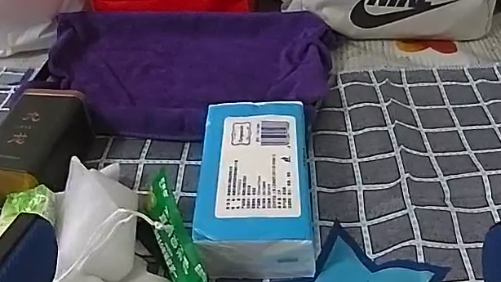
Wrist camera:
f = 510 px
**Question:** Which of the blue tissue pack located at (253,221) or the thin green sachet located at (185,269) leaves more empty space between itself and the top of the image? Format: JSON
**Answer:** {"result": "the thin green sachet"}

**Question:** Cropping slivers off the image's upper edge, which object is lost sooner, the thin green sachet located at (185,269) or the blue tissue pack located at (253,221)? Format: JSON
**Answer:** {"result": "the blue tissue pack"}

